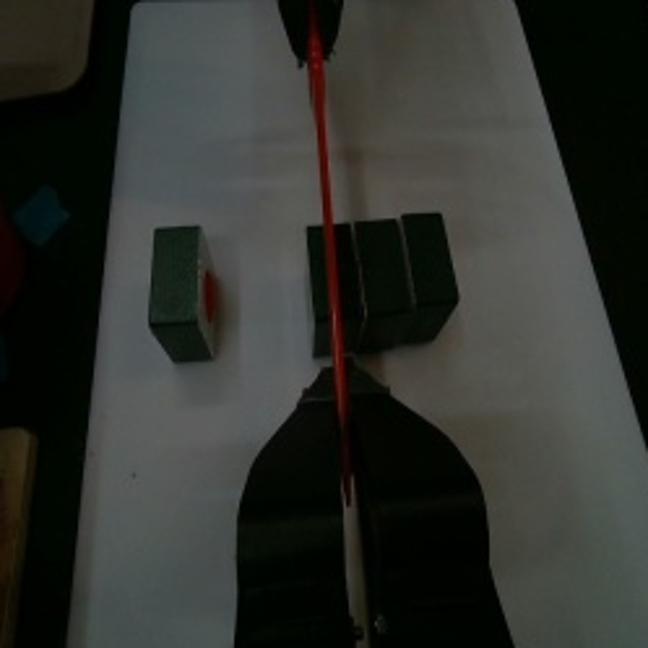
the spot at <472, 313> range from camera ... 20 cm
the sushi roll @ <389, 277> range from camera ... 16 cm
the spot at <222, 399> range from camera ... 19 cm
the spot at <160, 571> range from camera ... 17 cm
the spot at <147, 45> range from camera ... 24 cm
the spot at <61, 170> range from camera ... 22 cm
